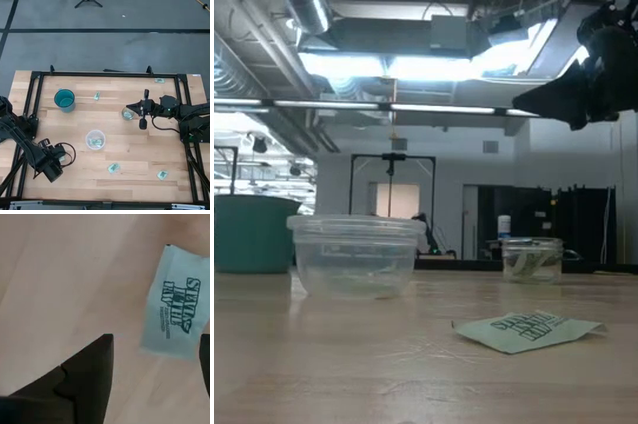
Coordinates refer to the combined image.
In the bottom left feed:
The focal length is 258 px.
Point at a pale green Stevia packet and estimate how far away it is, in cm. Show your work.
Pixel: (181, 304)
Edges: (166, 354), (198, 255)
Span in pixels = √((198 - 166)² + (354 - 255)²) = 104 px
Real span ≈ 5.4 cm
Depth = focal length · real span / span in pixels = 258 · 5.4 / 104 = 13.4 cm
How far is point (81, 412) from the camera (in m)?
0.065
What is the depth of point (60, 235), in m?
0.144
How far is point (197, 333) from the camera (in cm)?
13.4
